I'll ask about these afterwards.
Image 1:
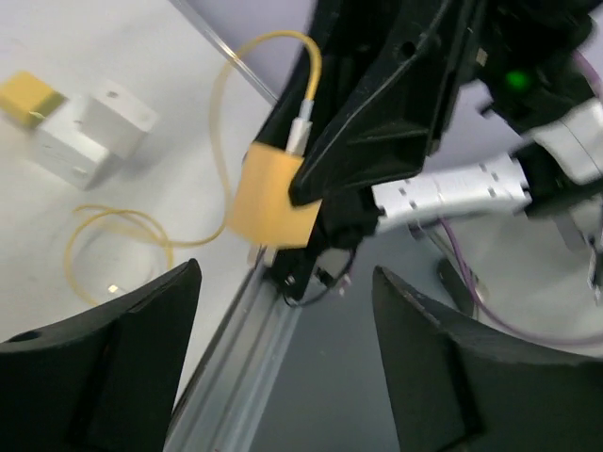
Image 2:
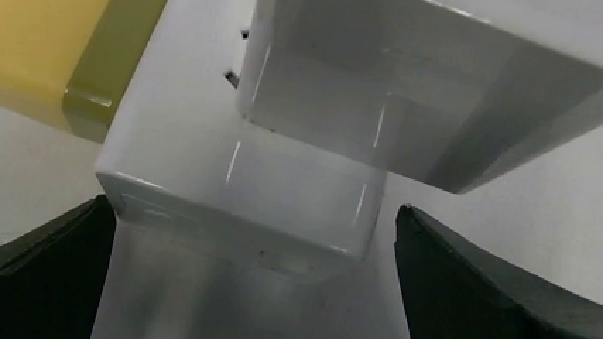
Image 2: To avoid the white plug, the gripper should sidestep left.
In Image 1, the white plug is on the left.
